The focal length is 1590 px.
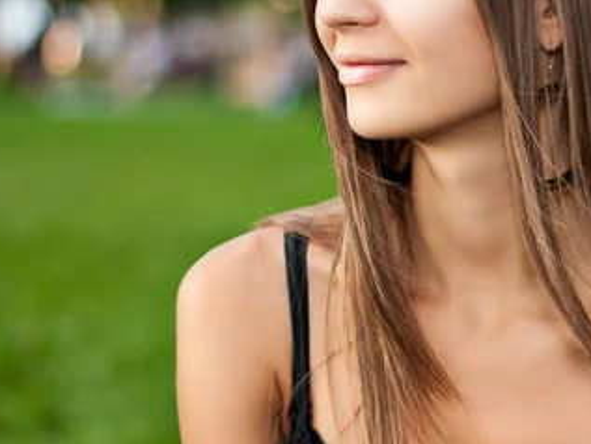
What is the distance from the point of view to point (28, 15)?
260 feet

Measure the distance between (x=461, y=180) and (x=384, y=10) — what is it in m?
0.36

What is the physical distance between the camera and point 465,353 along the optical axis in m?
2.90

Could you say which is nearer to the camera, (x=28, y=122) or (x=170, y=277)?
(x=170, y=277)

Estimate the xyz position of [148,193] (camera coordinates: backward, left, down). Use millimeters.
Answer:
(-15987, 1478, -291)

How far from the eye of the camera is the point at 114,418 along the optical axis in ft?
20.4

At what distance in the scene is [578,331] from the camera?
273 cm

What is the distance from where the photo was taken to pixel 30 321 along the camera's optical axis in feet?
27.5

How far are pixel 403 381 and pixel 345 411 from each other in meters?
0.13

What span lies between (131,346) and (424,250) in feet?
16.1

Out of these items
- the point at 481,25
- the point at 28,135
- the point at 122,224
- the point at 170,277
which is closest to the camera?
the point at 481,25

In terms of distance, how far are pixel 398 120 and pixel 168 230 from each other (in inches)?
396

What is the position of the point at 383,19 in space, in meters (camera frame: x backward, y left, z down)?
(-2.65, -0.15, -0.34)

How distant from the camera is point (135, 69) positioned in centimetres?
5241

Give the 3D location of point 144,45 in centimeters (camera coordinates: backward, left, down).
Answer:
(-5318, 506, -590)

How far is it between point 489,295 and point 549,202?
0.93 feet

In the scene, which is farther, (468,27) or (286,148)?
(286,148)

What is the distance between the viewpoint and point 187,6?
70650 millimetres

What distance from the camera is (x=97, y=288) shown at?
31.9 ft

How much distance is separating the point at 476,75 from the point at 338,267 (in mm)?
465

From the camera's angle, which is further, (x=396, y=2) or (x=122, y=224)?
(x=122, y=224)

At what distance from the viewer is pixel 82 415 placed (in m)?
6.32

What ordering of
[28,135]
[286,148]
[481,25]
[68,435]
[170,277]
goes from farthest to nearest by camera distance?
[28,135] > [286,148] > [170,277] > [68,435] > [481,25]
